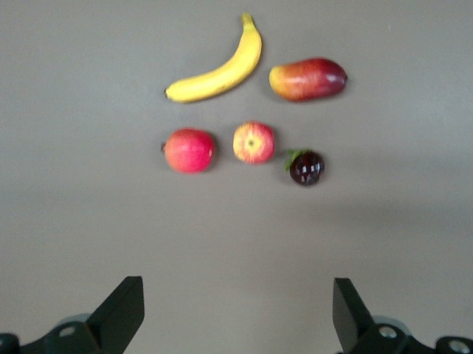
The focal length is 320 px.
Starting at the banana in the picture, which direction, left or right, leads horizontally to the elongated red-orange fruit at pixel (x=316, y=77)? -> Right.
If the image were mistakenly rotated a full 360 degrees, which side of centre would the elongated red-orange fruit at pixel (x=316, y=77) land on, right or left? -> Right.
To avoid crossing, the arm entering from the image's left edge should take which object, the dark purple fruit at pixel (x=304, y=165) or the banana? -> The banana.
